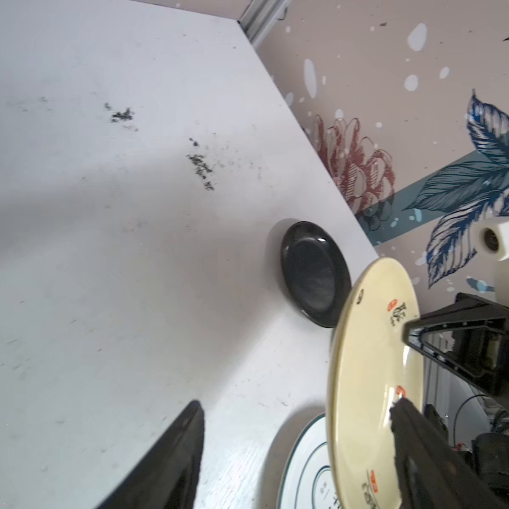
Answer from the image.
To centre the cream plate at pixel column 376, row 372, which direction would be counterproductive to pan, left or right? left
If the robot shifts sideways to the camera's left, does it go away from or toward the cream plate at pixel column 376, row 372? away from
